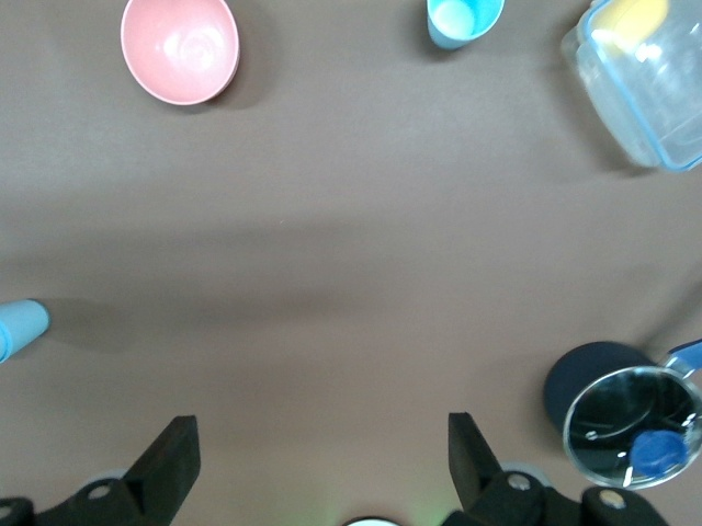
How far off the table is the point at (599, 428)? 0.044 m
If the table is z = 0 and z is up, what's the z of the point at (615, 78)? 0.073 m
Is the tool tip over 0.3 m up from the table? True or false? true
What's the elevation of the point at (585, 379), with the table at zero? 0.069 m
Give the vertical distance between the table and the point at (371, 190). 0.000 m
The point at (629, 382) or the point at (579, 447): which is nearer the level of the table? the point at (629, 382)
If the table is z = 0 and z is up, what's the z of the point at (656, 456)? 0.122 m
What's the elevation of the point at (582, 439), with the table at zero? 0.061 m
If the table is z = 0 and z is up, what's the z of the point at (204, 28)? 0.017 m
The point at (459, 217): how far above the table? 0.000 m
